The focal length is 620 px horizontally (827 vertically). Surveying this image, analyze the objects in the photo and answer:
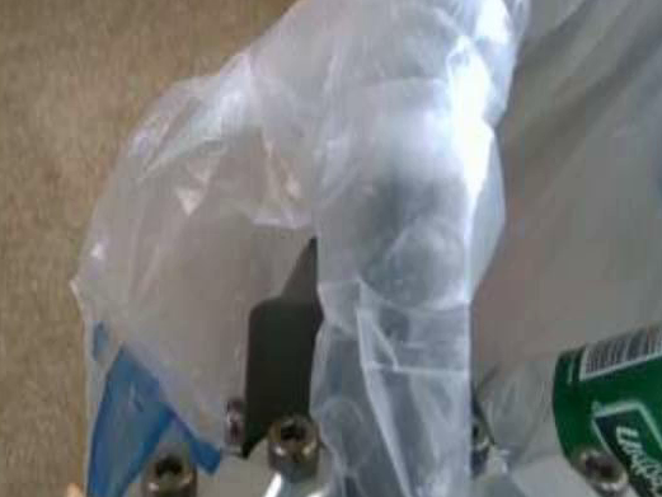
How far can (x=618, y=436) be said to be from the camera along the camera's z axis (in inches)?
7.92

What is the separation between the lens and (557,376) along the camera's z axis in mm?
219

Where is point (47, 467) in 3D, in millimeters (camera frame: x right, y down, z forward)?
(-205, 119, 429)

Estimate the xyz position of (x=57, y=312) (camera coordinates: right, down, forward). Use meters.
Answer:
(-0.215, 0.037, 0.474)

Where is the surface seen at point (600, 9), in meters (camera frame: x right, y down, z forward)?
(0.072, -0.048, 0.177)

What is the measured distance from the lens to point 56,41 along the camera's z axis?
1.884 feet

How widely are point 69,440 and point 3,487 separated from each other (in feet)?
0.17

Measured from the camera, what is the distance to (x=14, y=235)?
48.3 cm

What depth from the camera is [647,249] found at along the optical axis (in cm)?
21.7

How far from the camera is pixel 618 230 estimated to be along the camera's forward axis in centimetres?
21.9

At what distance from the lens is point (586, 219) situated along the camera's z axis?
22.0 centimetres

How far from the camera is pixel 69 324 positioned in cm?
47.4

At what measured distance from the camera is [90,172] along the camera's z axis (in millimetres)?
531

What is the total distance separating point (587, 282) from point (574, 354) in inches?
0.77

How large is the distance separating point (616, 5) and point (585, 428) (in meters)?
0.10

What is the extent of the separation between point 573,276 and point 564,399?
0.03 m
